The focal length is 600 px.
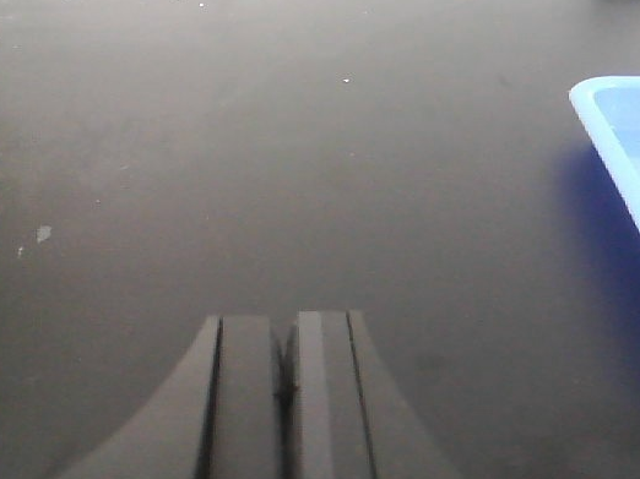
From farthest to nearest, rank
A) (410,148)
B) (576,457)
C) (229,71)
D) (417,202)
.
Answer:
(229,71)
(410,148)
(417,202)
(576,457)

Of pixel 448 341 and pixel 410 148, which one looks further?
pixel 410 148

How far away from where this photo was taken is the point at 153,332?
0.29 m

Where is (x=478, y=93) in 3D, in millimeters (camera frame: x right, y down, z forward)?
(125, -115, 479)

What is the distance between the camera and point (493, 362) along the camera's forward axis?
27.7 centimetres

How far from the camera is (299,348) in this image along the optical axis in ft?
0.33

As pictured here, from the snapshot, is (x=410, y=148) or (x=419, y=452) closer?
(x=419, y=452)

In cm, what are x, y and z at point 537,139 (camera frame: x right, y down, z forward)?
(14.9, -7.0, 42.4)

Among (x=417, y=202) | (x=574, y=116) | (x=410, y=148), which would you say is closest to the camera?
(x=417, y=202)

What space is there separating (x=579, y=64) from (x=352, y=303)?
342 mm

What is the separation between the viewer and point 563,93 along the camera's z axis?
476 mm

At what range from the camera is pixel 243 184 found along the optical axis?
38.7cm

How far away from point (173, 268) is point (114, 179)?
0.346ft

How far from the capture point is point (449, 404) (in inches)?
10.21

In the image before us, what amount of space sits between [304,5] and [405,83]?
0.726 ft

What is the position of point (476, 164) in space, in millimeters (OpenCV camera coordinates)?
(102, -49, 401)

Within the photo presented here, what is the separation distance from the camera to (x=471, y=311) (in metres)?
0.30

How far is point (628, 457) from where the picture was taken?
24.2cm

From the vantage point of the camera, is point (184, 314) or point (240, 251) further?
point (240, 251)

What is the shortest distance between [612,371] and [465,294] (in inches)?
2.76

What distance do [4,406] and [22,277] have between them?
0.276ft

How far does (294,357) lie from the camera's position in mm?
100

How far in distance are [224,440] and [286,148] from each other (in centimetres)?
34.8
